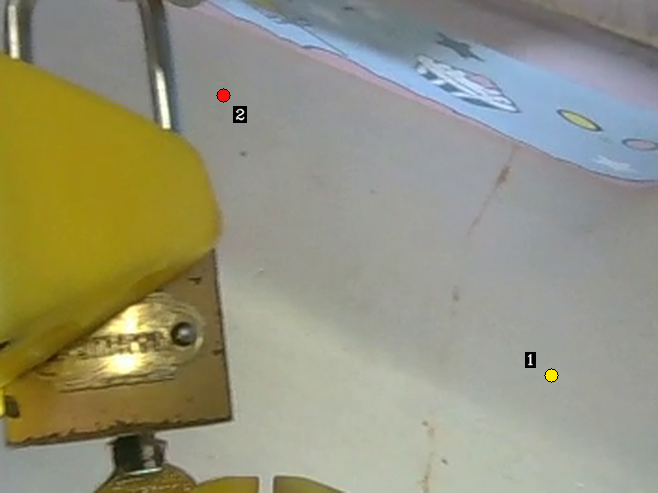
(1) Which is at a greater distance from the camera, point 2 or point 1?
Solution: point 2
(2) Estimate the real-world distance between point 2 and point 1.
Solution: 3.3 inches
